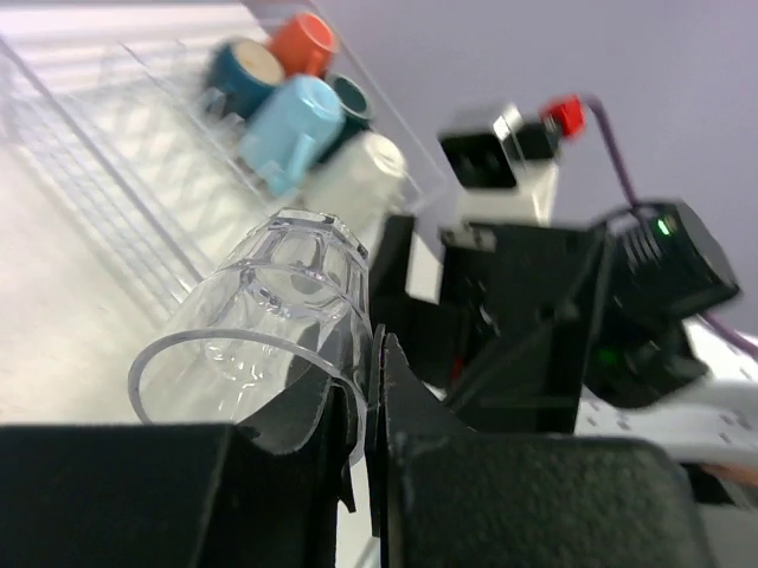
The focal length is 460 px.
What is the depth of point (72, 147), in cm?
42.0
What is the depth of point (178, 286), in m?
0.435
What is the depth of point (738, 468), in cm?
42.3
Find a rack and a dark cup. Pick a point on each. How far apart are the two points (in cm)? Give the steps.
Rack: pixel (103, 113), depth ≈ 45.6 cm
Dark cup: pixel (243, 71), depth ≈ 49.6 cm
Difference across the image ≈ 14.1 cm
Depth difference = 49.6 − 45.6 = 4.0 cm
Total distance = √(difference across the image² + depth difference²) = √(14.1² + 4.0²) = 14.7 cm
